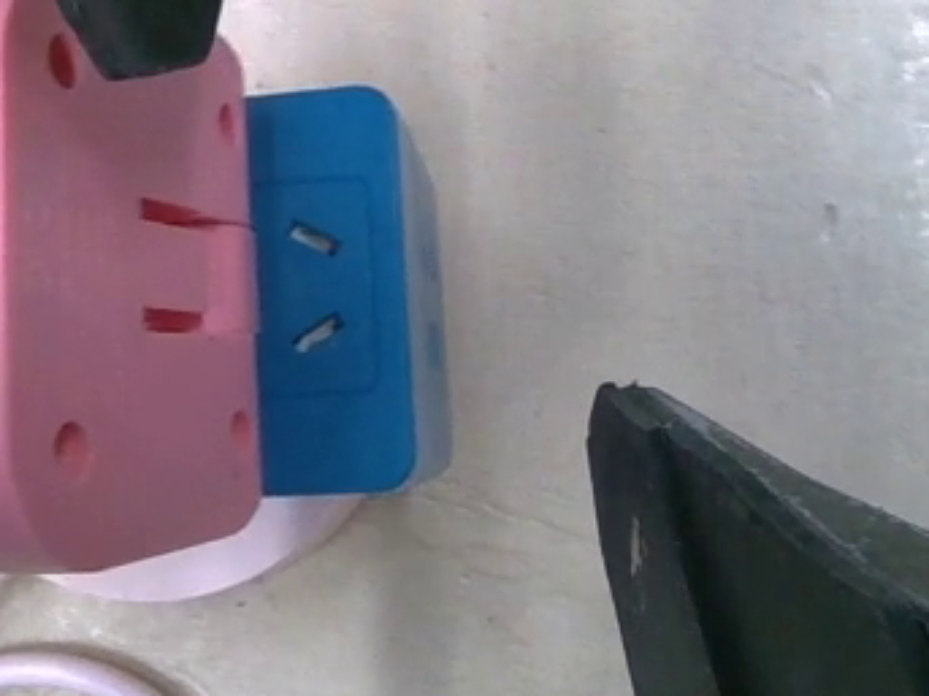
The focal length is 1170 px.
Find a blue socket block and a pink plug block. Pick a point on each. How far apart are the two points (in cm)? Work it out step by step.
Blue socket block: pixel (342, 196), depth: about 16.8 cm
Pink plug block: pixel (63, 177), depth: about 12.1 cm
Difference across the image: about 3.0 cm
Depth difference = 16.8 - 12.1 = 4.7 cm
Distance = sqrt(difference across the image^2 + depth difference^2) = sqrt(3.0^2 + 4.7^2) = 5.6 cm
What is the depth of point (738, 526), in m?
0.103
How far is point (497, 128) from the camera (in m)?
0.255
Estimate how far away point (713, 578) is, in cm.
10.9
